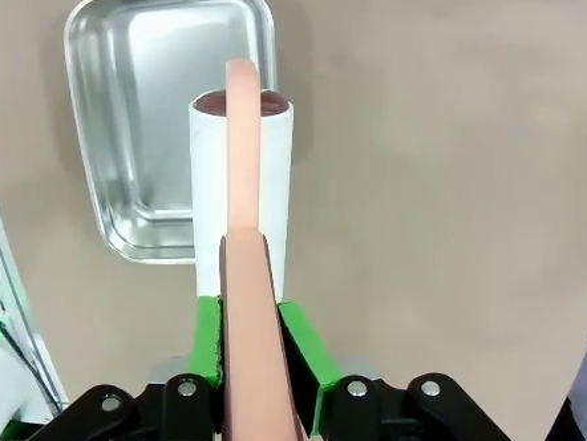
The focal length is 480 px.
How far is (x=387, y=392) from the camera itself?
11.4 cm

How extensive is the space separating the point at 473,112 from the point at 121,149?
265 mm

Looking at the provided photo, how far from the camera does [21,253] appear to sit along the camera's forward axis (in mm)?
382

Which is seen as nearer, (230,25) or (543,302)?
(230,25)

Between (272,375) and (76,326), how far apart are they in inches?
14.39

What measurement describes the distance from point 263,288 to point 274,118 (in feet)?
0.23

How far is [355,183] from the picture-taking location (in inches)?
14.49

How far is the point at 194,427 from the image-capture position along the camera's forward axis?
3.71 inches

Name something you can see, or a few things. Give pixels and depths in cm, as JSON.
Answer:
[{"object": "table", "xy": [449, 148], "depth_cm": 35.8}, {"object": "roller", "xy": [241, 181], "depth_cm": 17.6}]

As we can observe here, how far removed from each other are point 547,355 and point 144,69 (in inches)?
19.21

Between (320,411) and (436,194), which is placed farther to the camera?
(436,194)

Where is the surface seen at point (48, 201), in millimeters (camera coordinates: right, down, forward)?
(-201, -15, 361)

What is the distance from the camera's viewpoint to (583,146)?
1.185 ft

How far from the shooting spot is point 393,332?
17.22 inches

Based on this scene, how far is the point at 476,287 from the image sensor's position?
0.42m

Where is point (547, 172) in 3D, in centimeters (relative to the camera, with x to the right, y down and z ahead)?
(21.7, -4.0, 37.1)

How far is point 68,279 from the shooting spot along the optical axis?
0.40 meters

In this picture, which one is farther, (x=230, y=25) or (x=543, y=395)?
(x=543, y=395)
